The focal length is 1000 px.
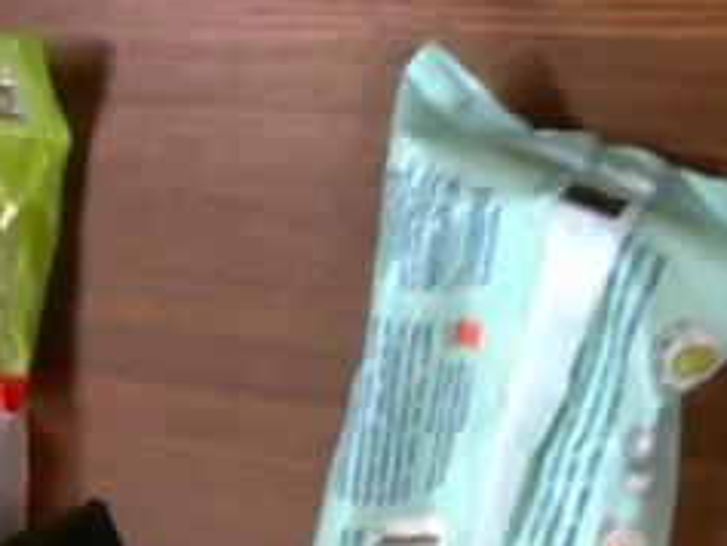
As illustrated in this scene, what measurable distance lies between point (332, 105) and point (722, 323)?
9.9 cm

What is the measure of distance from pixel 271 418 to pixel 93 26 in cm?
9.7

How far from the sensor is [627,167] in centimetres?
17.0

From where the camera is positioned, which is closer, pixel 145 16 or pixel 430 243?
pixel 430 243

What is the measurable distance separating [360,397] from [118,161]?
9.2 centimetres

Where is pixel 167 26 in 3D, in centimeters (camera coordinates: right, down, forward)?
(-4.2, -5.5, 23.1)

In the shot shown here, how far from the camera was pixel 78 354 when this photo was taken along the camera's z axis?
0.26 metres

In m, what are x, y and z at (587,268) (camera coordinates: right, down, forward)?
(0.037, -0.001, 0.160)

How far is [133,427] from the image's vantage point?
25.5 centimetres

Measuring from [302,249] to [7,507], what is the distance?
3.85 inches

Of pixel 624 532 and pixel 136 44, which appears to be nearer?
pixel 624 532

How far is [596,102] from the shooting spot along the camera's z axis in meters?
0.19

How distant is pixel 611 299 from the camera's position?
0.523ft

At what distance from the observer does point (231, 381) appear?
0.24 metres

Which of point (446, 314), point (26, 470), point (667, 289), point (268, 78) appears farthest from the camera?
point (26, 470)

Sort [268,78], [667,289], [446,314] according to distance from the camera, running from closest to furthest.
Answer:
[667,289]
[446,314]
[268,78]

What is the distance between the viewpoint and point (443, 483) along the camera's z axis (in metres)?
0.18

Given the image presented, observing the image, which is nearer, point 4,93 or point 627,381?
point 627,381

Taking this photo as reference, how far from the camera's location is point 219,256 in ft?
0.77

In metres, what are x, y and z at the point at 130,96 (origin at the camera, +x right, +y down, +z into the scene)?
(-0.050, -0.040, 0.238)

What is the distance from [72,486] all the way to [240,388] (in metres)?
0.06

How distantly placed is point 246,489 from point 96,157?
0.273ft

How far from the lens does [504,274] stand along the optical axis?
16.9 cm
